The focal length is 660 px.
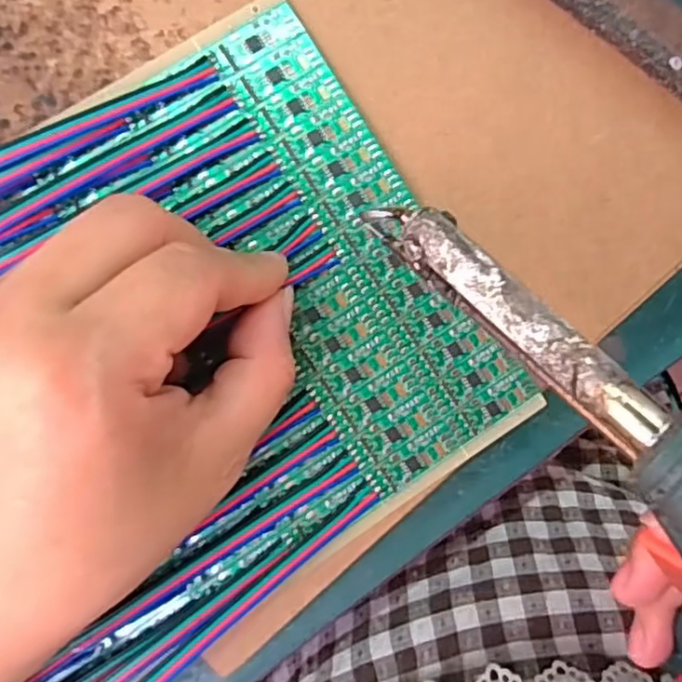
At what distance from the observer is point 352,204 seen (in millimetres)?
219

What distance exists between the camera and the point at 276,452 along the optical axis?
0.227 meters

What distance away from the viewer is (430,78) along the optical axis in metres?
0.216

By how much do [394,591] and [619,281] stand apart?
7.03 inches

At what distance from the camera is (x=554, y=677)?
0.262 metres

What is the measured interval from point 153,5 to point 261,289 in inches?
4.01

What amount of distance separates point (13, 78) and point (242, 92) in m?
0.069

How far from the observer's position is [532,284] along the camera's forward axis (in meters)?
0.223

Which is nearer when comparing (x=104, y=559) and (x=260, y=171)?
(x=104, y=559)

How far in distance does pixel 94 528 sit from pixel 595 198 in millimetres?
178

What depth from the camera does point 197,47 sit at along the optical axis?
8.50 inches

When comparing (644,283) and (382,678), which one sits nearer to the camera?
(644,283)

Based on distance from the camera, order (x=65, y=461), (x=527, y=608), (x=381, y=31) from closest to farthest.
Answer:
(x=65, y=461) < (x=381, y=31) < (x=527, y=608)

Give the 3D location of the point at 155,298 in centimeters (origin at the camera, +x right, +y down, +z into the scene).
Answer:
(-4.2, -1.1, 16.4)

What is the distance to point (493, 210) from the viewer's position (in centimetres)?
22.0

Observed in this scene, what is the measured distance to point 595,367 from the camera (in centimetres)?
15.3

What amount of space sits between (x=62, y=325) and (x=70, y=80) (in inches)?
4.05

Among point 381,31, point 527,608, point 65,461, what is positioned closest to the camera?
point 65,461

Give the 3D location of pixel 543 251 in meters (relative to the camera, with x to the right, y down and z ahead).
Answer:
(0.071, -0.031, 0.221)

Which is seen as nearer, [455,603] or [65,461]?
[65,461]

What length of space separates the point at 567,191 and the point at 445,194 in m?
0.043

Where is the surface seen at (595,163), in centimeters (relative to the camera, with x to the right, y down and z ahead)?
(8.9, -6.2, 21.7)

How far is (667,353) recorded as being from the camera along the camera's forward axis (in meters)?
0.227
